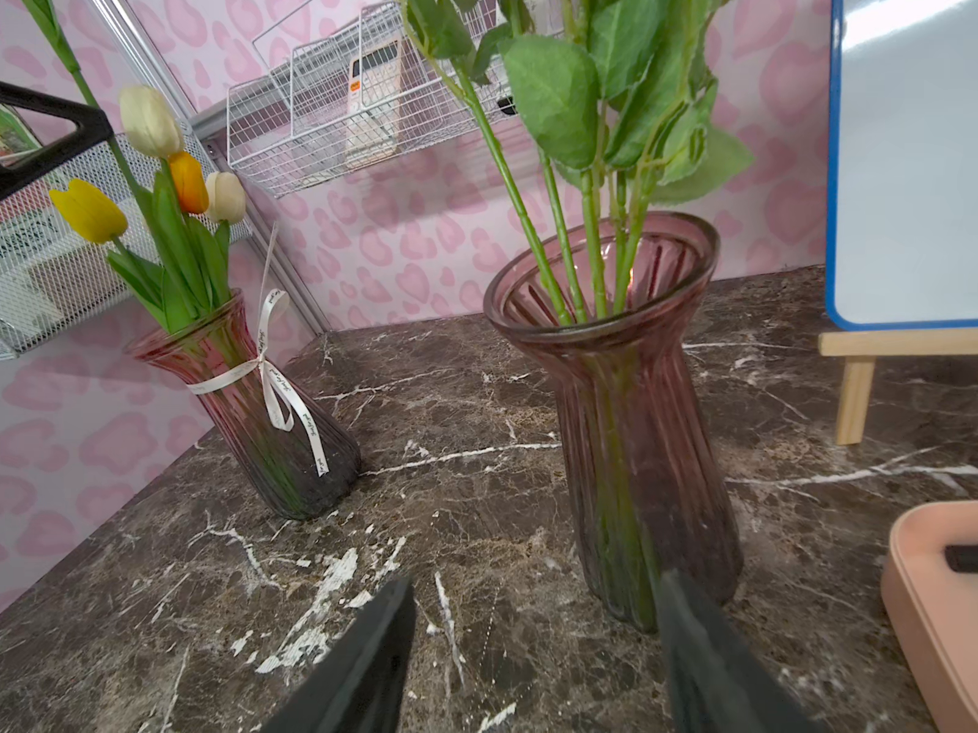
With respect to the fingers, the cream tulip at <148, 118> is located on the left.
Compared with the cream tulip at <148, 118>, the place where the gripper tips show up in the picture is lower.
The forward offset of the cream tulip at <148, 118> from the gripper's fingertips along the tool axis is 0.282 m.
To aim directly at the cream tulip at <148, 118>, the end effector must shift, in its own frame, up.
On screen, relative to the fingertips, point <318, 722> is lower.
